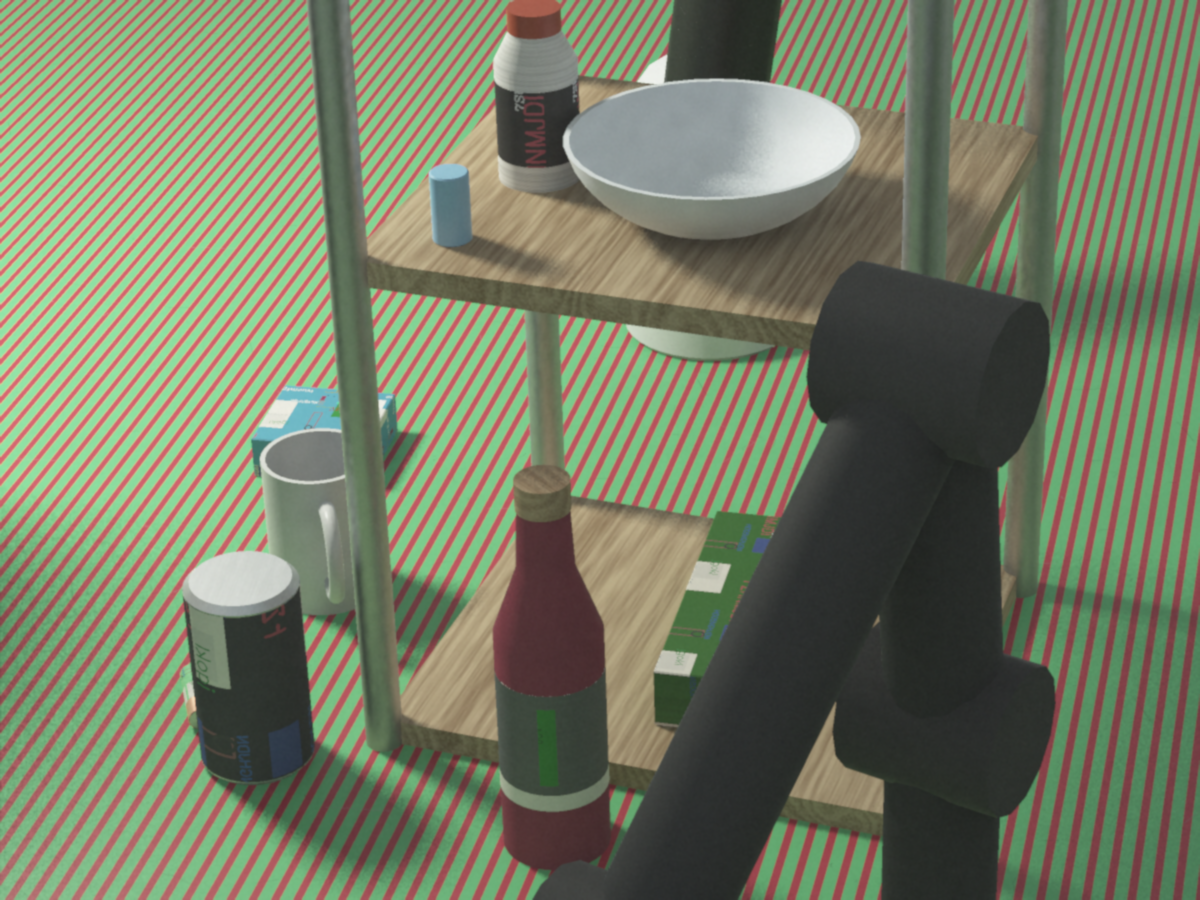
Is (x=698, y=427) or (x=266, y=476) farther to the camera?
(x=698, y=427)

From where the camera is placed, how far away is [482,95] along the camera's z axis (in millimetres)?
2599

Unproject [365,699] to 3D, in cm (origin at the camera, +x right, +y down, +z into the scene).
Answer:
(-13.6, 14.4, 174.3)

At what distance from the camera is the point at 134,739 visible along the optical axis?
177.4 cm

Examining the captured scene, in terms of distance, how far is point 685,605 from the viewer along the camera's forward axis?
1786mm

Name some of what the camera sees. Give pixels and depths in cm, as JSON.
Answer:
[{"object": "mug", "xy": [310, 516], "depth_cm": 185.1}, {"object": "bowl", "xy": [712, 155], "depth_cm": 169.1}]

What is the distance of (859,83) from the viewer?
2.599m

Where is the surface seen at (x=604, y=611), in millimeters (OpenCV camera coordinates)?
(3, 99, 1852)

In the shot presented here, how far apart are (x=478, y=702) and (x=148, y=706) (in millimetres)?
202

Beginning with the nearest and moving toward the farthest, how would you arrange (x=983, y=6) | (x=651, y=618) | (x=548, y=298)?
(x=548, y=298) < (x=651, y=618) < (x=983, y=6)

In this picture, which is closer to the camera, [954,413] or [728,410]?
[954,413]

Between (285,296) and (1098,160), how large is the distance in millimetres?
675

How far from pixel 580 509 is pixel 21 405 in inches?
17.33

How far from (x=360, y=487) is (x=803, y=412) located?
50.9 cm

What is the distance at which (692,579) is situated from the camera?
1.811 m

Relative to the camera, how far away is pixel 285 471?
190.0cm

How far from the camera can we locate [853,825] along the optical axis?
66.00 inches

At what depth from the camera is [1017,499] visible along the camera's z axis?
1.847m
